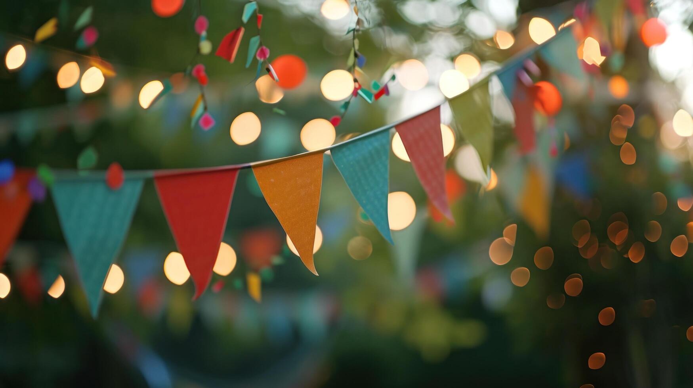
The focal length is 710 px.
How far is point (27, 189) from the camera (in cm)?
118.3
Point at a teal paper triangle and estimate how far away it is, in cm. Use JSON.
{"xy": [95, 227], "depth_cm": 115.6}
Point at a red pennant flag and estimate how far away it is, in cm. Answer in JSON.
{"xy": [197, 216], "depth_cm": 115.0}
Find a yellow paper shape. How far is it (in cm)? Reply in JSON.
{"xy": [294, 198], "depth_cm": 111.7}
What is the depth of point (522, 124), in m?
1.337
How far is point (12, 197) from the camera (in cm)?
118.8
